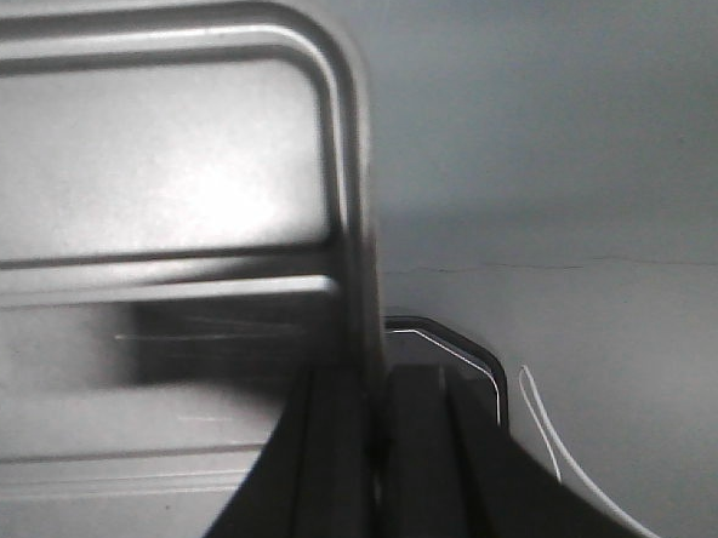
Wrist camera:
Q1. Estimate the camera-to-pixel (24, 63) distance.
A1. From the lens, pixel (24, 63) is about 12.8 centimetres away.

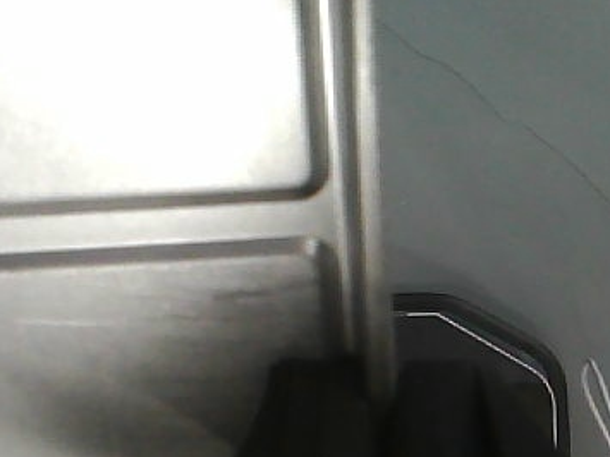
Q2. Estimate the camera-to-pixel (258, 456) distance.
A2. From the lens, pixel (258, 456) is about 8.9 centimetres away.

